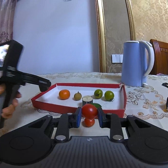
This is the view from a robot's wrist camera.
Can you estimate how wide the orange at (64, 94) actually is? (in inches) 1.8 in.
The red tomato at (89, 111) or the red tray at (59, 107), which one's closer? The red tomato.
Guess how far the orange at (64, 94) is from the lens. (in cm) 35.4 cm.
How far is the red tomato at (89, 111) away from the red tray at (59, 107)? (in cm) 16.1 cm.
